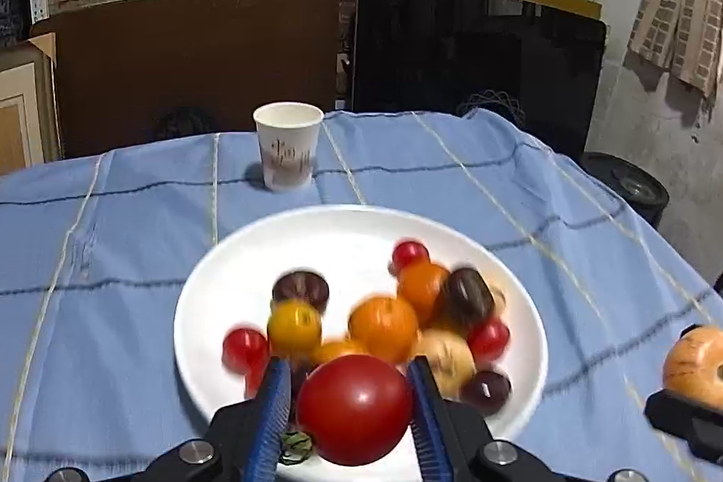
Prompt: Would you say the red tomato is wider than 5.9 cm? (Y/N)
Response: N

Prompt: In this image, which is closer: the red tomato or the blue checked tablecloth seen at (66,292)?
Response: the red tomato

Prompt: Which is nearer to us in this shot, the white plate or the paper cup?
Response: the white plate

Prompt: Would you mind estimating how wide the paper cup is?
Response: ~6.1 cm

